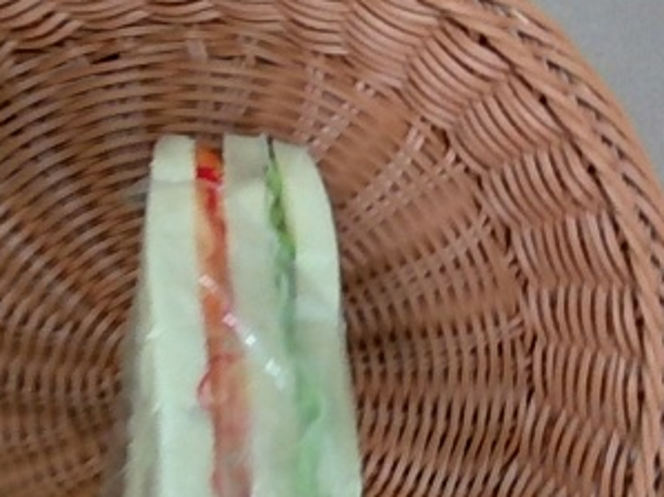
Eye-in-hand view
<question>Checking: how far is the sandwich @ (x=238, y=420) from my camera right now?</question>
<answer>197 millimetres</answer>
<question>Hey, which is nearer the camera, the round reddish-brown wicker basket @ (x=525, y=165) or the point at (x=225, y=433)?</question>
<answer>the point at (x=225, y=433)</answer>
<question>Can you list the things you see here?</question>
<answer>I can see a wrapped sandwich in a brown woven basket on a grey surface.</answer>
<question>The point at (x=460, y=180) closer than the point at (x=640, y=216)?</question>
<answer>no</answer>
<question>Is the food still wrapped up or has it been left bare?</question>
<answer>It is still wrapped in clear plastic.</answer>
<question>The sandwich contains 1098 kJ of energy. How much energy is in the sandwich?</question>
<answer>1098 kJ</answer>
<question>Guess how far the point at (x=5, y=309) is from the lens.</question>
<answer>275 millimetres</answer>
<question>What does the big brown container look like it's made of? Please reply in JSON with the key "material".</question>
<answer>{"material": "wicker"}</answer>
